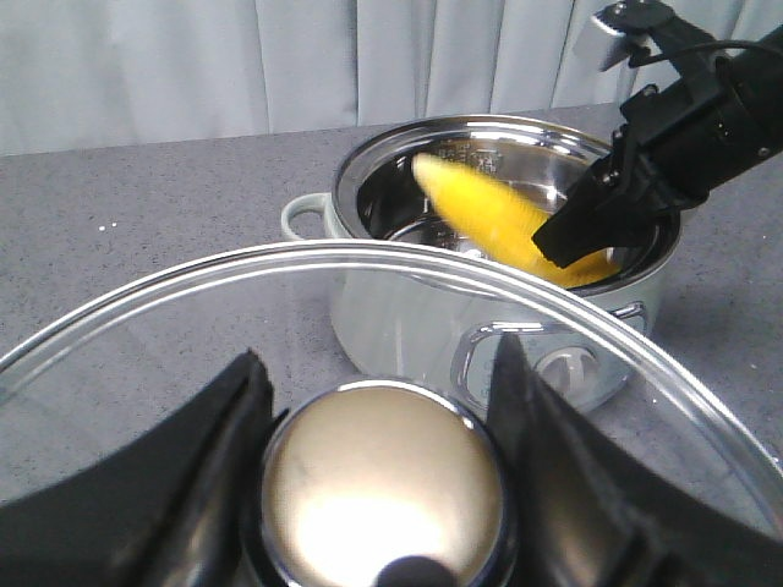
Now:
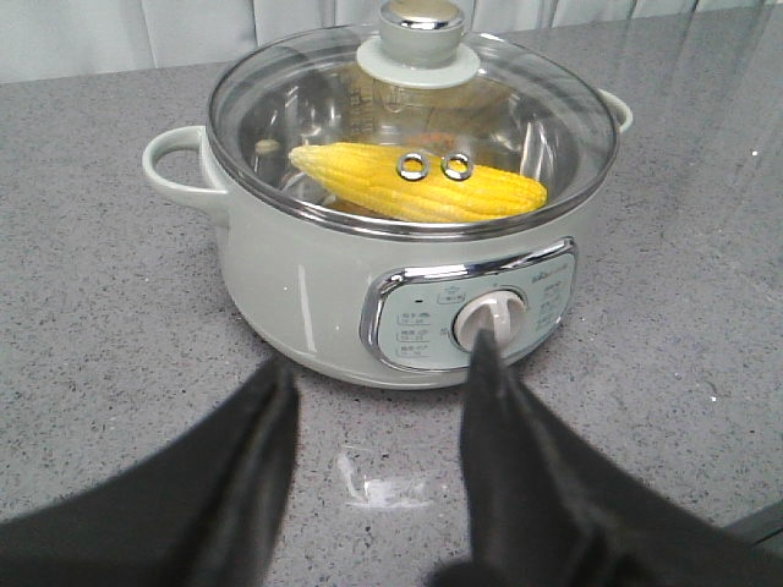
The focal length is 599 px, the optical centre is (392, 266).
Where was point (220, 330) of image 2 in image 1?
[325, 366]
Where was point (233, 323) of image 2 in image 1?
[335, 361]
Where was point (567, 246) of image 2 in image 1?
[637, 309]
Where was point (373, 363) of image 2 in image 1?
hidden
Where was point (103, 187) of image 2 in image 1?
[228, 237]
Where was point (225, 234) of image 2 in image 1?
[338, 286]
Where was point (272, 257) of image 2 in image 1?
[380, 306]
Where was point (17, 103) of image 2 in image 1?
[157, 162]
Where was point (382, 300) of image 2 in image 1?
[472, 347]
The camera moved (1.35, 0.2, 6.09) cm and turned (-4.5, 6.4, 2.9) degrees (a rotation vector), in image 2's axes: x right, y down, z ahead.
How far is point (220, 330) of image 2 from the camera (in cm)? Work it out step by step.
In image 1: (325, 366)
Lens distortion: small
Without the rotation = (325, 366) rotated by (4.5, -6.4, -2.9) degrees = (261, 325)
Disparity in x = 261 − 220 = 41 px
Pixels from centre = 261 − 392 = -131 px
Depth = (focal length × move right − pixels from centre × move ahead) ÷ disparity = (599 × 1.35 − (-131) × 6.09) ÷ 41 = (808.65 − (-797.79)) ÷ 41 = 1606.44 ÷ 41 = 39.2 cm
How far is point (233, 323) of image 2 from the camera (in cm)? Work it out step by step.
In image 1: (335, 361)
Lens distortion: small
Without the rotation = (335, 361) rotated by (4.5, -6.4, -2.9) degrees = (271, 319)
Disparity in x = 271 − 233 = 38 px
Pixels from centre = 271 − 392 = -121 px
Depth = (focal length × move right − pixels from centre × move ahead) ÷ disparity = (599 × 1.35 − (-121) × 6.09) ÷ 38 = (808.65 − (-736.89)) ÷ 38 = 1545.54 ÷ 38 = 40.7 cm
